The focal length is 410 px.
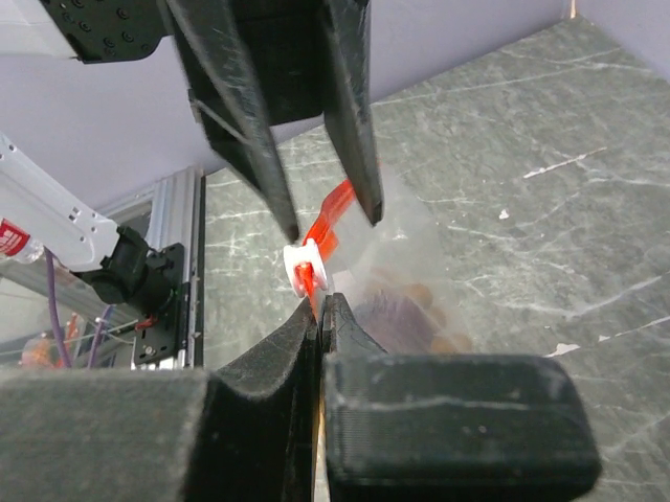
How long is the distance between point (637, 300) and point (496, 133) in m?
0.295

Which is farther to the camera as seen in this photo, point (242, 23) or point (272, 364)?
point (242, 23)

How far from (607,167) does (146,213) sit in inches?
30.46

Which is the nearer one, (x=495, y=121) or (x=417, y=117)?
(x=495, y=121)

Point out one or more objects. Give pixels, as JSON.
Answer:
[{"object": "white slider", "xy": [306, 265]}]

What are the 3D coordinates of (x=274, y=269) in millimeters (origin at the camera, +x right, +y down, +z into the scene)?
(-98, 31, 595)

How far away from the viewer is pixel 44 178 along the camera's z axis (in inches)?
17.30

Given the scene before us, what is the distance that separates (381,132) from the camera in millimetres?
677

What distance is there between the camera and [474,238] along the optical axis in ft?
1.678

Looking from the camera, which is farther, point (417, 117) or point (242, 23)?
point (417, 117)

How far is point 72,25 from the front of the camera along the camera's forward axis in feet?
0.756

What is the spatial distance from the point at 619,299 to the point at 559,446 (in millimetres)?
470

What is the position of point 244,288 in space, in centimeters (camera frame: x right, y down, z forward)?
(-14.2, 5.8, 59.6)

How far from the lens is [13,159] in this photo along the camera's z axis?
0.403 m

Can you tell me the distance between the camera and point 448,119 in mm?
641

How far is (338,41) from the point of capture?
14.7cm

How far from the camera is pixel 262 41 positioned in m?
0.172

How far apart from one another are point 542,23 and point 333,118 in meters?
0.720
